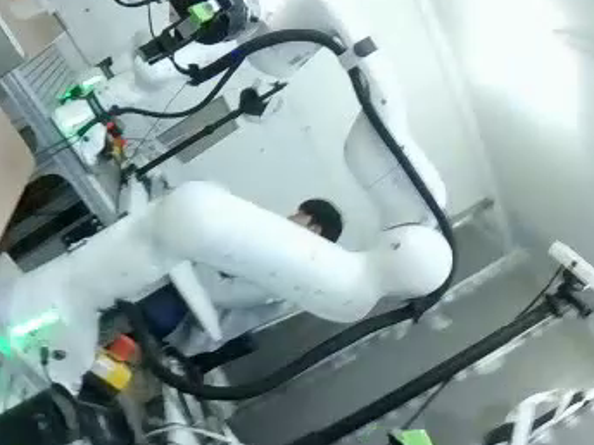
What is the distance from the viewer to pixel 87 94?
2193mm

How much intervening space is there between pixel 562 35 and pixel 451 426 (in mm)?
1836

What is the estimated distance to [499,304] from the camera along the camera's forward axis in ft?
11.26

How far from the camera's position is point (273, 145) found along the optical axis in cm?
367.3

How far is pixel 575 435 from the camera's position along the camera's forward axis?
244.6 cm

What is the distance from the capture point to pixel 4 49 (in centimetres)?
192.5

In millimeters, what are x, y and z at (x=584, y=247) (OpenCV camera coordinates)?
(1512, 99, 3054)

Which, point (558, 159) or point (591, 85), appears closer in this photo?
point (591, 85)

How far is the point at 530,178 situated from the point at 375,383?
1.42 meters

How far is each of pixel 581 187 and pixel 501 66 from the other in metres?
0.74

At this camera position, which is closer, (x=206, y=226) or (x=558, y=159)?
(x=206, y=226)

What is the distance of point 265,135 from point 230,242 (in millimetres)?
2822

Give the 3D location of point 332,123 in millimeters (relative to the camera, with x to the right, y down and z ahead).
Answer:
(217, -588, 3686)

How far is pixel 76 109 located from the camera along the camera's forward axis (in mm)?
2078

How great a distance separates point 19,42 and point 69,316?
4.310 feet

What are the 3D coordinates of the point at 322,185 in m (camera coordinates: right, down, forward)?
(0.154, -0.225, 3.779)

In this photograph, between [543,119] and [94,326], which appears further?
[543,119]

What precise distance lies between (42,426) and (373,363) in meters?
2.77

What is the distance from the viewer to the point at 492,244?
3910 mm

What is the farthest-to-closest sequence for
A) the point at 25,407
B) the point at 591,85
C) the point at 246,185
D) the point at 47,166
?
the point at 246,185
the point at 591,85
the point at 47,166
the point at 25,407

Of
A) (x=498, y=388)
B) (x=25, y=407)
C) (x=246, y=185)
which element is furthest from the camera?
(x=246, y=185)

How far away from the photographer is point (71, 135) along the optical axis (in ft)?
6.42

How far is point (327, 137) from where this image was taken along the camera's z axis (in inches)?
145.71
